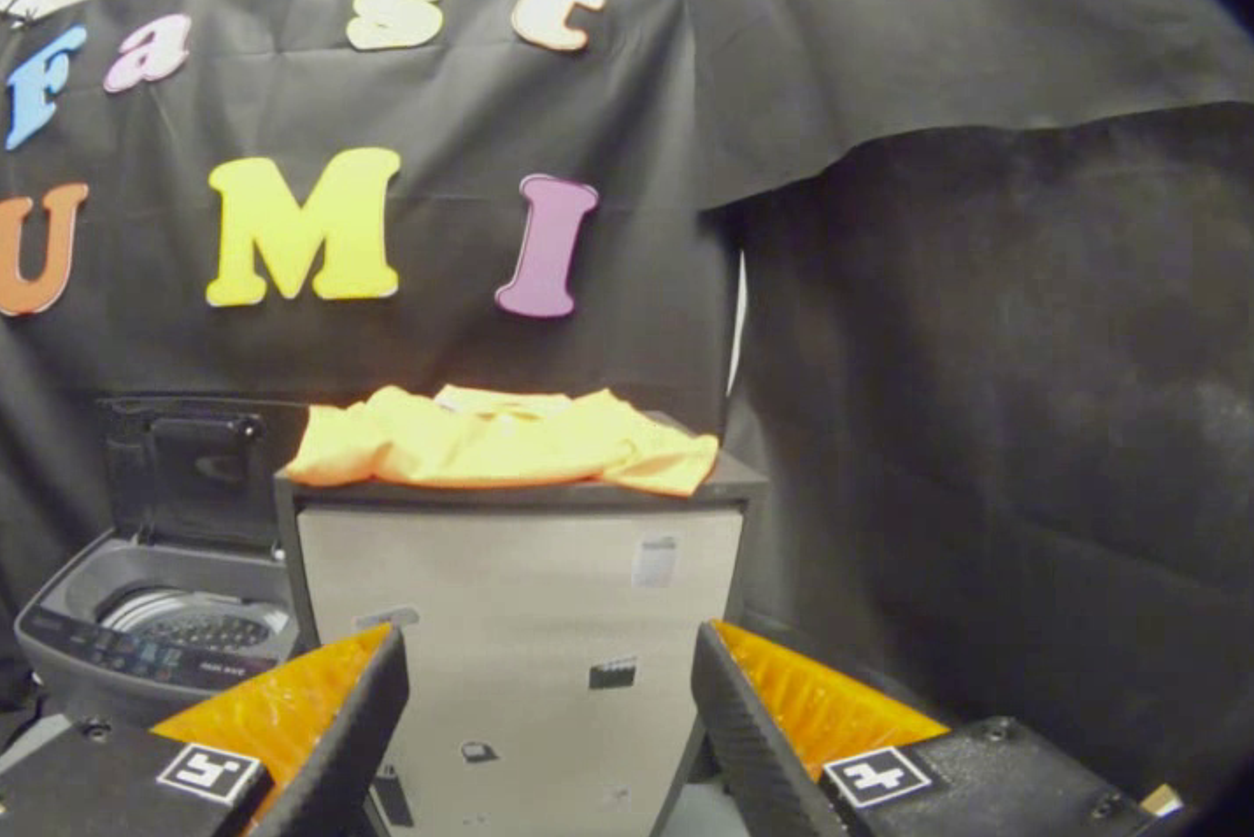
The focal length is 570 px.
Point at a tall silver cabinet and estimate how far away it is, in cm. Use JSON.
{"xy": [521, 686], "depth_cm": 42.6}
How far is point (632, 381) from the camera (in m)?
1.026
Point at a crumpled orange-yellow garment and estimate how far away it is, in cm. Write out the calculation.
Position in the image: (504, 441)
Opposite edges: (303, 434), (717, 446)
Apparent span = sqrt((717 - 303)^2 + (446 - 434)^2) = 414 px
True span: about 33.4 cm
Distance = focal length * true span / apparent span = 570 * 33.4 / 414 = 46.0 cm
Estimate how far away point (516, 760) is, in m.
0.448
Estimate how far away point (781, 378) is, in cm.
89.8
